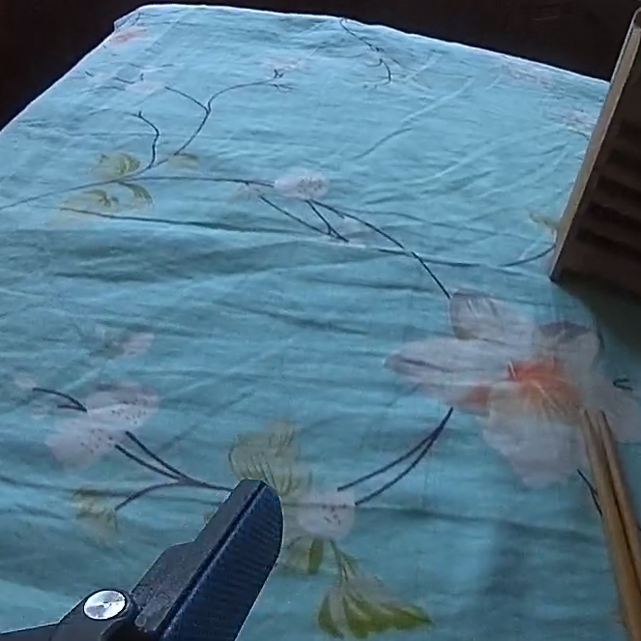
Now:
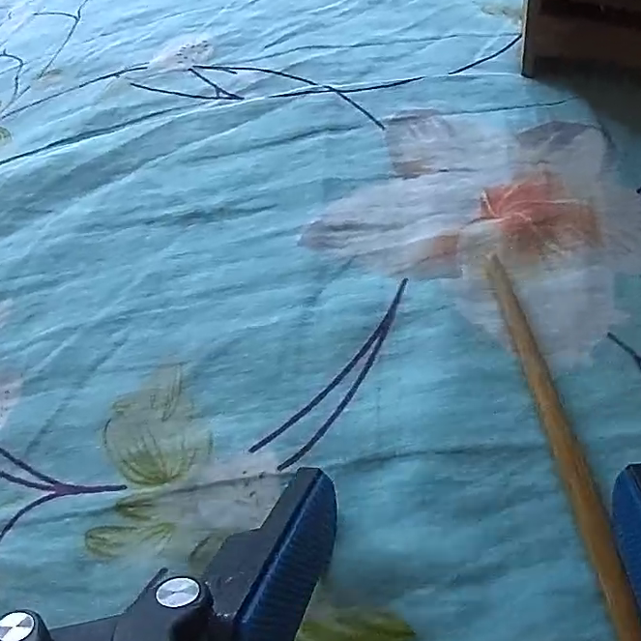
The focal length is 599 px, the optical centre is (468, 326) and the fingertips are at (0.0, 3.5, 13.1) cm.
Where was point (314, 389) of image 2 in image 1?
[384, 461]
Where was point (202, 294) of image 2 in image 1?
[313, 380]
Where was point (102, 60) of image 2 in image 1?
[233, 164]
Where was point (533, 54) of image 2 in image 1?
[561, 266]
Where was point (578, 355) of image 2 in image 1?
[558, 477]
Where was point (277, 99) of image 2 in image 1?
[375, 251]
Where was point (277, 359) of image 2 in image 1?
[362, 436]
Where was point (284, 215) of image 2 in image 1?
[374, 341]
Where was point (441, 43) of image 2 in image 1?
[497, 238]
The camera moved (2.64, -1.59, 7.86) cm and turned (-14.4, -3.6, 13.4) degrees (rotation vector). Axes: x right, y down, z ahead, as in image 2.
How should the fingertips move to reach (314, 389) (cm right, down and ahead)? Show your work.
In image 1: (384, 461)
Lens distortion: small
Without the rotation = (384, 461) rotated by (14.4, 3.6, -13.4) degrees = (439, 320)
Shift in x = 439 - 314 = 125 px
Pixels from centre = 439 - 468 = -29 px
Depth = (focal length * move right - pixels from centre * move ahead) / shift = (599 * 2.64 - (-29) * 7.86) / 125 = (1581.36 - (-227.94)) / 125 = 1809.3 / 125 = 14.5 cm
Right of the camera = (x - centre x) * depth / focal length = (314 - 468) * 14.5 / 599 = -3.7 cm
Down from the camera = (y - centre y) * depth / focal length = (389 - 326) * 14.5 / 599 = 1.5 cm
From the fingertips = (right, down, depth) - fingertips = (-3.7, 1.5, 14.5) - (0.0, 3.5, 13.1) = (-3.7, -2.0, 1.4) cm
Would the fingertips close on that exact spot? no
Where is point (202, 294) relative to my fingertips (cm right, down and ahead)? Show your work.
In image 1: (313, 380)
Lens distortion: too large to triangulate
Depth by eye: about 15.2 cm
Right of the camera: about -7.2 cm
Down from the camera: about -0.9 cm
From the fingertips = (right, down, depth) - fingertips = (-7.2, -0.9, 15.2) - (0.0, 3.5, 13.1) = (-7.2, -4.4, 2.1) cm
Would the fingertips close on that exact spot? no
